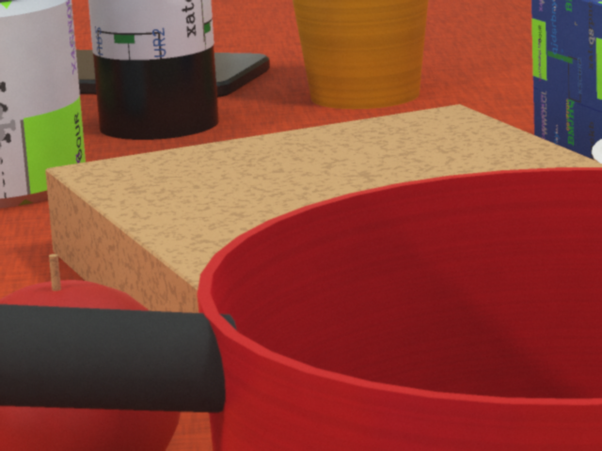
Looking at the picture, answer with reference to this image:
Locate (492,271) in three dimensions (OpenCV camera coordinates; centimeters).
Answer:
(5.2, 1.2, 54.8)

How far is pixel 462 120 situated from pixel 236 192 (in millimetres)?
130

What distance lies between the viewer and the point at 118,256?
72.9 centimetres

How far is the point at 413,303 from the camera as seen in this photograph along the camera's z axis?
54.4 cm

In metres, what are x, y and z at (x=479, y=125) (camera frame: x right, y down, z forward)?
(0.073, -0.041, 0.836)

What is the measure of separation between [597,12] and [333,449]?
476 mm

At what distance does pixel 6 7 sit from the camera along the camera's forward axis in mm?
861

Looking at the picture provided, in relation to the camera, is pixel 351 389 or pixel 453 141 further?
pixel 453 141

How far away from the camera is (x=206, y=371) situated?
17.17 inches

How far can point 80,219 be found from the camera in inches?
30.33

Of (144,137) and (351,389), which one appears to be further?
(144,137)

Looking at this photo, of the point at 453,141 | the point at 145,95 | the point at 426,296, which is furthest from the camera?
the point at 145,95

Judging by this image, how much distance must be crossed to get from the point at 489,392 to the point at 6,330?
0.175 metres

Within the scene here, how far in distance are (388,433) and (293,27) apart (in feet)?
2.813

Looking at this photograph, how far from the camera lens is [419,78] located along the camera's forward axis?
1041mm

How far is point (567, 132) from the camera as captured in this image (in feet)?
2.917

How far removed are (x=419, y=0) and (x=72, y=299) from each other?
0.488m

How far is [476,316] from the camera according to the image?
551 millimetres

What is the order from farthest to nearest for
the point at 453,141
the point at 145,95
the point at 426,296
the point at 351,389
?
the point at 145,95 → the point at 453,141 → the point at 426,296 → the point at 351,389

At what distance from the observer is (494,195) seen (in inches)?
21.38

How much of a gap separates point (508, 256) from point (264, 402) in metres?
0.145

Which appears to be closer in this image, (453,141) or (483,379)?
(483,379)

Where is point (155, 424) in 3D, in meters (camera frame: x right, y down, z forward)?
(-0.040, 0.055, 0.565)
